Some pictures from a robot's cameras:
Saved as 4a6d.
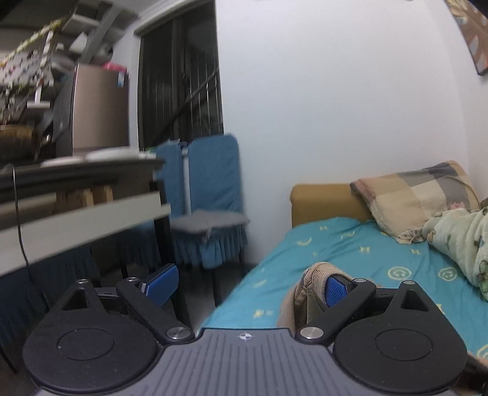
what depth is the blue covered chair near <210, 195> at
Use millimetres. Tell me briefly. Looks like 1444 millimeters.
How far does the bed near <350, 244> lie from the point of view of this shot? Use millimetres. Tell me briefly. 760 millimeters, roughly.
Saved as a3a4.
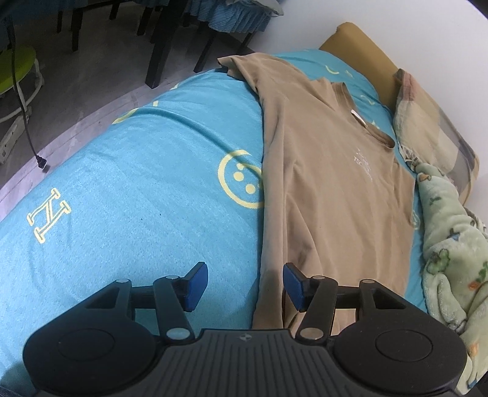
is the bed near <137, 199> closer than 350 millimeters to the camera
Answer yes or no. Yes
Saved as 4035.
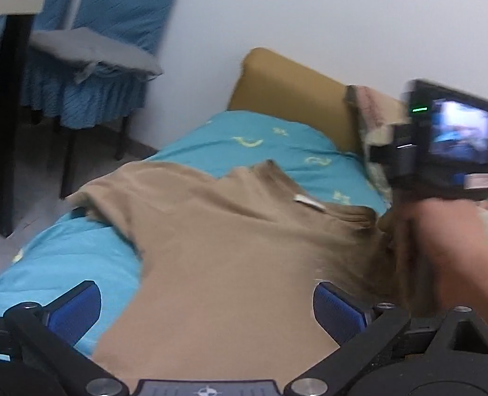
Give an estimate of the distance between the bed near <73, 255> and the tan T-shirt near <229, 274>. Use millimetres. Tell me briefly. About 155 millimeters.
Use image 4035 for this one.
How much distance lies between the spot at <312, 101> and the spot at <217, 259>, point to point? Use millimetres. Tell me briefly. Somewhere around 751 millimeters.
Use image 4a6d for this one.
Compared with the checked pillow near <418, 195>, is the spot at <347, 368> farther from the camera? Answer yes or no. No
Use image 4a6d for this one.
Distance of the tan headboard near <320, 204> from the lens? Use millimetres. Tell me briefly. About 1095 millimeters.
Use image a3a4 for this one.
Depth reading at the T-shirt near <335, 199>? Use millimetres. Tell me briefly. Around 306 millimeters.
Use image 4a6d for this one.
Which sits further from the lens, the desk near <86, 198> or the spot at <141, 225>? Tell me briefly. The spot at <141, 225>, by depth.
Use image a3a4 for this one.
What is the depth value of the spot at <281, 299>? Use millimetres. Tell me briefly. Roughly 193 millimeters from the viewpoint.
